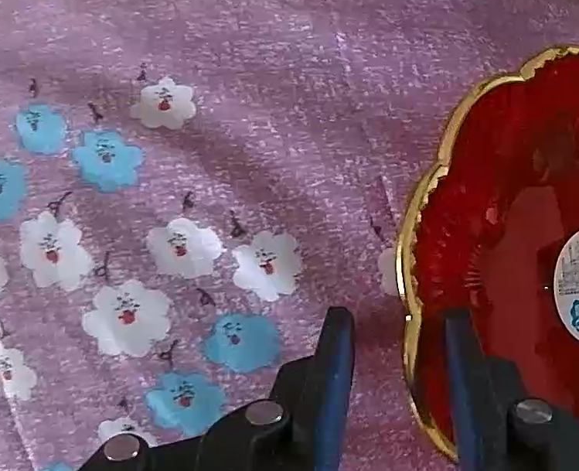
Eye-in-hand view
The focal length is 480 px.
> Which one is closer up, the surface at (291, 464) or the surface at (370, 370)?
surface at (291, 464)
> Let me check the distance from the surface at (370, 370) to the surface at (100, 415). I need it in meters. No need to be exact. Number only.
0.08
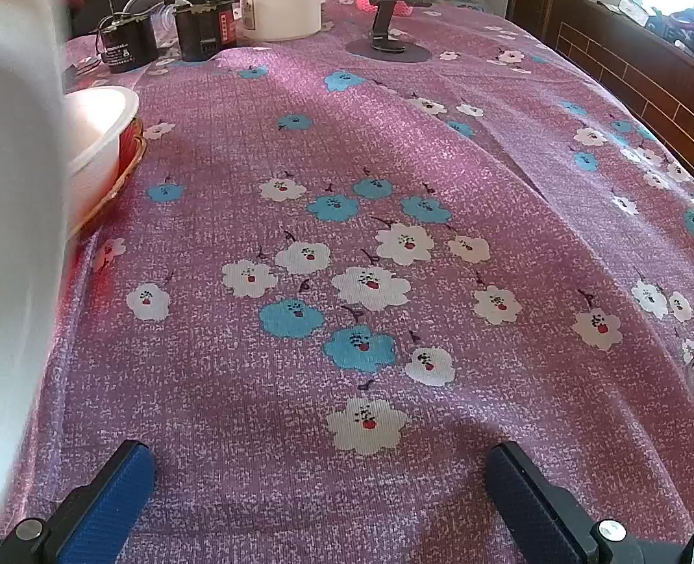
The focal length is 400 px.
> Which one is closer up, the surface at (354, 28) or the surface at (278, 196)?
surface at (278, 196)
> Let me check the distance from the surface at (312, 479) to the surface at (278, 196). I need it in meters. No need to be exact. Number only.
0.15
